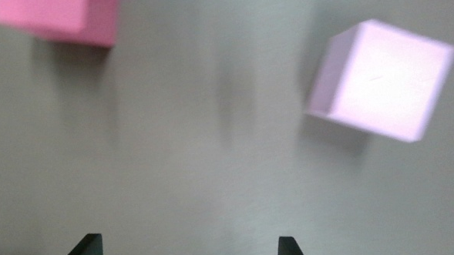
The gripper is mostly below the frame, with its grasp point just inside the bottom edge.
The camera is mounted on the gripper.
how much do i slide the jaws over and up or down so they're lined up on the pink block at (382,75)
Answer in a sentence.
The offset is 12.2 cm right and 10.0 cm up.
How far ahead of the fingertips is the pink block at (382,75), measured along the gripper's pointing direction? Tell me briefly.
3.6 cm or so.
